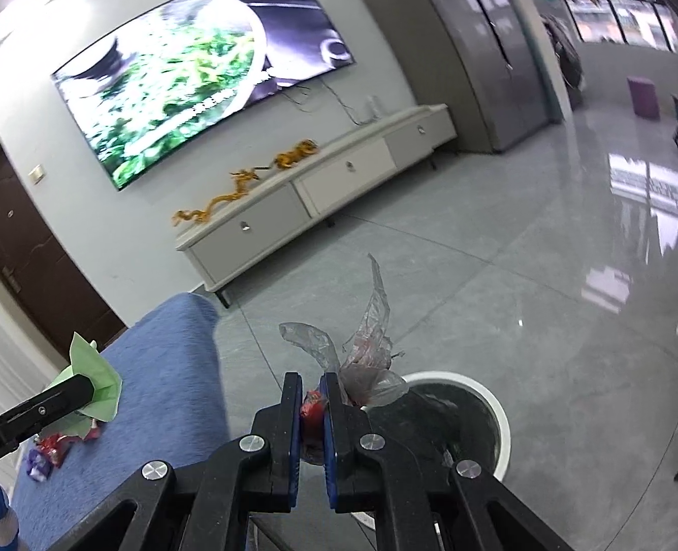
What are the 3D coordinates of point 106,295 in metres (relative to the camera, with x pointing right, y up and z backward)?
(-1.342, -0.090, -1.444)

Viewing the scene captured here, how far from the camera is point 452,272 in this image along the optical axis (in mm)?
1046

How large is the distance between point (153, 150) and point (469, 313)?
156.5cm

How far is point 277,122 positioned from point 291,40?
0.528 m

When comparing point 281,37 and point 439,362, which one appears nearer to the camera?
point 439,362

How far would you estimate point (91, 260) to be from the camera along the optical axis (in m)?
1.338

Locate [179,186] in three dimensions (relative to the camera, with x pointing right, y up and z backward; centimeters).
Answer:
(-83.2, 49.5, -146.0)

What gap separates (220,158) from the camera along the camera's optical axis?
151.9cm

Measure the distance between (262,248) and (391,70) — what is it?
1.544 meters

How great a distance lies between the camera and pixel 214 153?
1.495 metres

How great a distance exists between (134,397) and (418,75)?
2266 millimetres

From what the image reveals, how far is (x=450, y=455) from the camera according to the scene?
0.486 meters

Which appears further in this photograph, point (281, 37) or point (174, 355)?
point (281, 37)

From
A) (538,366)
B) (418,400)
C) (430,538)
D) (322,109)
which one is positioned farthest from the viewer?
(322,109)

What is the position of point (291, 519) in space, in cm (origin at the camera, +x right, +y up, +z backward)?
(-9.5, -54.8, -54.1)

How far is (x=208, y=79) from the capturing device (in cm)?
129.3

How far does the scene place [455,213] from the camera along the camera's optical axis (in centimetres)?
136.8

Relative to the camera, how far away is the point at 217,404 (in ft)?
1.109

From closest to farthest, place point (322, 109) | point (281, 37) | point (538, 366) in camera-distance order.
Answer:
point (538, 366) → point (281, 37) → point (322, 109)

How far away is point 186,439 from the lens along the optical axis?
0.832 feet

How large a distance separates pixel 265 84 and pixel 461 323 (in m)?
1.513

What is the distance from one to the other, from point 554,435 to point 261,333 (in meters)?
1.070

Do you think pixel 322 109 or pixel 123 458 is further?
pixel 322 109
